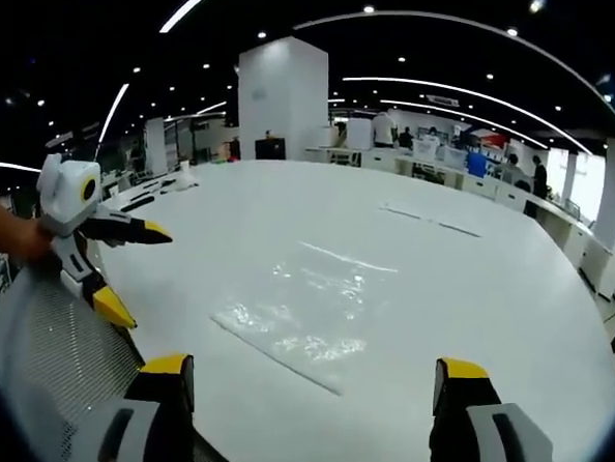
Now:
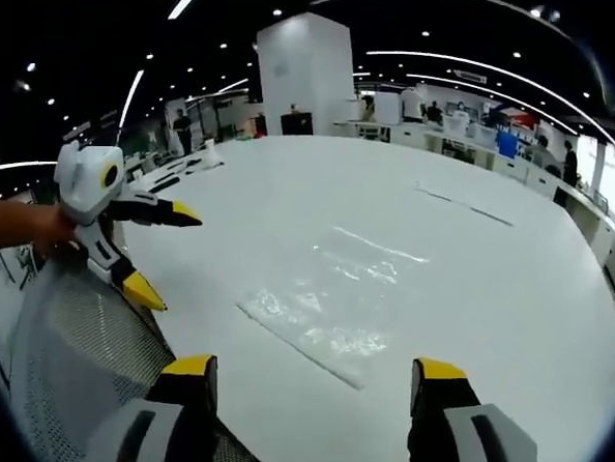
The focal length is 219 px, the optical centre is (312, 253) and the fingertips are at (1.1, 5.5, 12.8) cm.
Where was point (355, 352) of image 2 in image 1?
[330, 359]
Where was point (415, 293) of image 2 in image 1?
[388, 302]
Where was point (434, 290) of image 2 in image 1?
[406, 299]
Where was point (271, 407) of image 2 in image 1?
[247, 415]
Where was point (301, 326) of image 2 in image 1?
[274, 336]
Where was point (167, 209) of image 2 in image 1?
[139, 227]
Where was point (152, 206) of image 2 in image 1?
[126, 224]
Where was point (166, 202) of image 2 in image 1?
[138, 220]
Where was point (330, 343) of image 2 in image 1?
[304, 351]
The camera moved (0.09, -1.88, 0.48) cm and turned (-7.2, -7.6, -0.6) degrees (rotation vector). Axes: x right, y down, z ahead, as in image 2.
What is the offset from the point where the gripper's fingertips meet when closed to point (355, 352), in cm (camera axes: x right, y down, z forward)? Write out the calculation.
In image 1: (330, 359)
Lens distortion: small
Corrected for the turn = (330, 359) rotated by (7.2, 7.6, 0.6) degrees = (357, 329)
Shift in y = 329 − 352 = -23 px
Pixels from centre = 329 − 253 = 76 px
Depth = (focal length × move down − pixels from centre × move ahead) ÷ shift = (219 × (-1.88) − 76 × 0.48) ÷ (-23) = (-411.72 − 36.48) ÷ (-23) = -448.2 ÷ (-23) = 19.5 cm
Right of the camera ≈ 4.2 cm
Down from the camera ≈ 9.7 cm
From the fingertips = (right, down, depth) − fingertips = (4.2, 9.7, 19.5) − (1.1, 5.5, 12.8) = (3.1, 4.2, 6.7) cm
Between the fingers? no
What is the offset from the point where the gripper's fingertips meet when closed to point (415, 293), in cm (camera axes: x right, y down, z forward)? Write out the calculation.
In image 1: (388, 302)
Lens distortion: too large to triangulate
Depth by eye ≈ 24.4 cm
Right of the camera ≈ 12.7 cm
Down from the camera ≈ 4.9 cm
From the fingertips = (right, down, depth) − fingertips = (12.7, 4.9, 24.4) − (1.1, 5.5, 12.8) = (11.6, -0.6, 11.6) cm
Between the fingers? no
